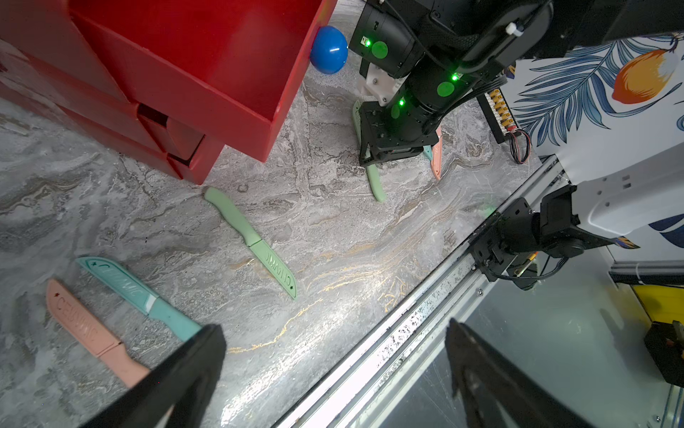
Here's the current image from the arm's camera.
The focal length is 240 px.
Which side of the teal plastic knife seen at column 105, row 269, right or left from the camera's view, can a gripper come in from sideways with no risk of bumping the green knife seen at column 214, row 197?
Answer:
left
Reading the photo right to left like a line of Arabic text, do you come to the teal plastic knife seen at column 105, row 269 before or after the photo's centre?
Answer:
after
If the green knife seen at column 214, row 197 gets towed away from the middle of the image, which side goes last, right or left?
Answer:
right
